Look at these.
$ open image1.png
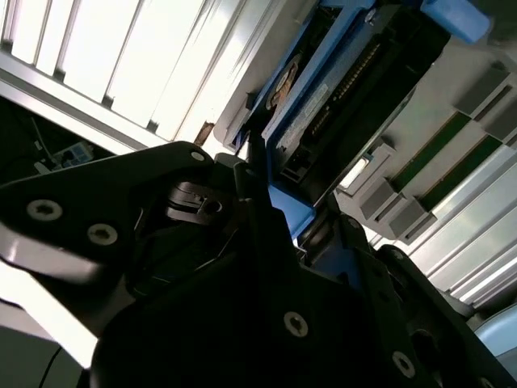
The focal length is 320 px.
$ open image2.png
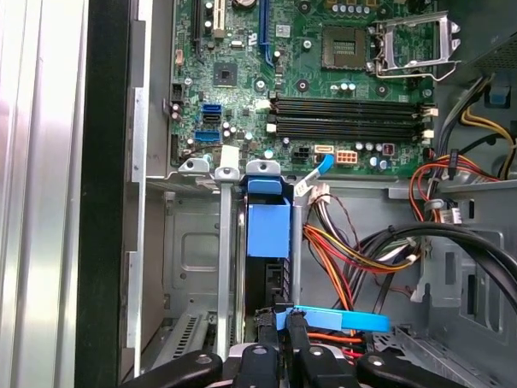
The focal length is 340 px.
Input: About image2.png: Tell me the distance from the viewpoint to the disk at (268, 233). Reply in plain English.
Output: In camera coordinates, the disk at (268, 233) has a depth of 0.173 m.
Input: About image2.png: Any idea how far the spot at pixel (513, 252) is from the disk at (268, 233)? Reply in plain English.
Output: A straight line from the spot at pixel (513, 252) to the disk at (268, 233) would be 0.172 m long.
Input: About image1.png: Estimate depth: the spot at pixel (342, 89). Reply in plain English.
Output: From the lens, the spot at pixel (342, 89) is about 0.115 m away.
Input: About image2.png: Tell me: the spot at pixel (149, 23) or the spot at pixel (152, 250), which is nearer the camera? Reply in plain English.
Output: Depth-wise, of the spot at pixel (149, 23) and the spot at pixel (152, 250), the nearer is the spot at pixel (149, 23).
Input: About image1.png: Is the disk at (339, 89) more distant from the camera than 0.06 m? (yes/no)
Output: yes
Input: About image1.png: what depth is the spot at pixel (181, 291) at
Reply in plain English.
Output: The distance between the lens and the spot at pixel (181, 291) is 0.069 m.
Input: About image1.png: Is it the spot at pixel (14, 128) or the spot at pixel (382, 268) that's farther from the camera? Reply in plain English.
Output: In terms of distance to the camera, between the spot at pixel (14, 128) and the spot at pixel (382, 268) the larger belongs to the spot at pixel (14, 128).
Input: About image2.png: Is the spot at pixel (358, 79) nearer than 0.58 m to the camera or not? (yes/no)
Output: yes
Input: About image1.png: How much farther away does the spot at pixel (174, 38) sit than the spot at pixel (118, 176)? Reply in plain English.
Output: Taking the spot at pixel (118, 176) as the reference, the spot at pixel (174, 38) is farther away by 0.150 m.
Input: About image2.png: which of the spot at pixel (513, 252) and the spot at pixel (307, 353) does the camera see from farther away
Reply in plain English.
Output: Out of the spot at pixel (513, 252) and the spot at pixel (307, 353), the one further from the camera is the spot at pixel (513, 252).
